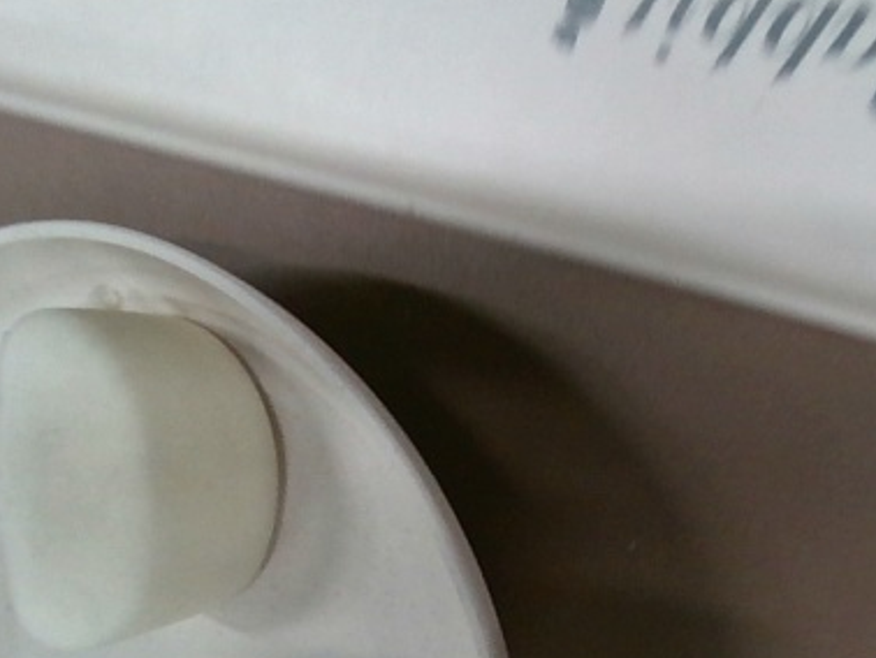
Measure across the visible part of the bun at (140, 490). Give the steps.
Physical size ≈ 5.8 cm
Edge pixels: (131, 311), (148, 631)
Size in pixels = √((148 - 131)² + (631 - 311)²) = 320 px
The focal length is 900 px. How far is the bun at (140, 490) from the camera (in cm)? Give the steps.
Depth = focal length × physical size / size in pixels = 900 × 5.8 / 320 = 16.3 cm
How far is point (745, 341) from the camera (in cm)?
17.0
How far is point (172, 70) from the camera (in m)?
0.20
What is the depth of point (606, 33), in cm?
16.5
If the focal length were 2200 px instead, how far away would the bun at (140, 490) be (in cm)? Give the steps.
Depth = focal length × physical size / size in pixels = 2200 × 5.8 / 320 = 39.9 cm
